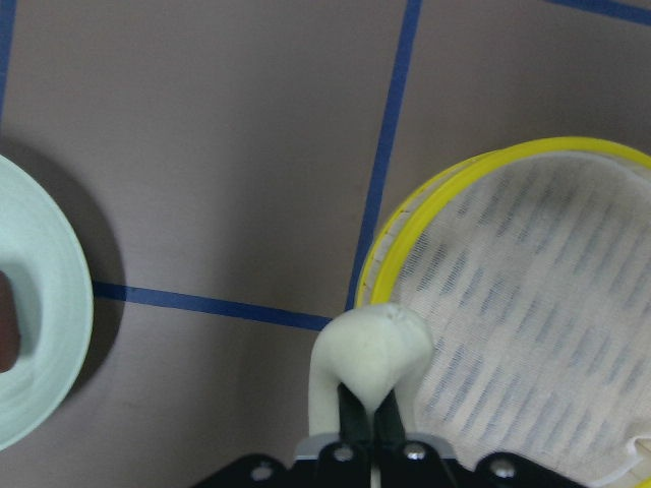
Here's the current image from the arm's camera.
Which object has the greater depth, the point at x=442, y=273 or the pale cream-white bun seen at x=367, y=350?
the point at x=442, y=273
Of the point at x=372, y=323 and the point at x=502, y=141, which lies nearer to the camera?
the point at x=372, y=323
What's the depth to the point at x=518, y=346?
0.290 m
Estimate how far from the lens the point at x=612, y=36 is.
0.310 m
How far from the camera would you say the point at x=259, y=417 is?
0.314 m
what is distance of the point at x=163, y=67 to the camera
0.291 m
